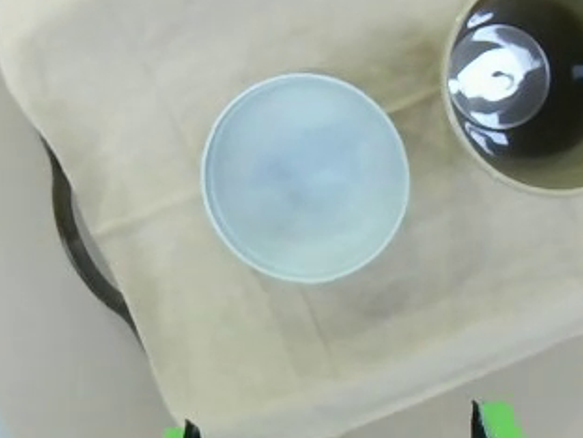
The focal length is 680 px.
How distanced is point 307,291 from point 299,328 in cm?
2.5

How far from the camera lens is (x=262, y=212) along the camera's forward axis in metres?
0.39

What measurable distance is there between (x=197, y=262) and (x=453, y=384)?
0.610 feet

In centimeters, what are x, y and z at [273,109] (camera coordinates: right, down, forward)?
(-1.0, -6.1, 37.5)

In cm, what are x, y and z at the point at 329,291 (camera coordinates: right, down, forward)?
(2.3, 4.4, 41.0)

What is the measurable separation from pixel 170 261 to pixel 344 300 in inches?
4.28

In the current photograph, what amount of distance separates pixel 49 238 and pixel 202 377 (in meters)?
0.13

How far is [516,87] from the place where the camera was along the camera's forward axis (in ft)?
1.20

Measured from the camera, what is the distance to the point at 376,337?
41.8cm

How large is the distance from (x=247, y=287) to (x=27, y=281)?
0.15 metres

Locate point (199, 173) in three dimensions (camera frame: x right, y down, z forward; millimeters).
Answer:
(-54, -27, 392)

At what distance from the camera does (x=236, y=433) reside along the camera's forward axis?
17.22 inches

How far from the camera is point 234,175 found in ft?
1.28

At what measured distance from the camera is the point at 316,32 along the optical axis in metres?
0.37

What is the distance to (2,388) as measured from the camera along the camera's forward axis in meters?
0.45

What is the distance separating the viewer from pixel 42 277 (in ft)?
1.41

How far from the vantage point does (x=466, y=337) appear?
421 millimetres

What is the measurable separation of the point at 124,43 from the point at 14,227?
146 millimetres
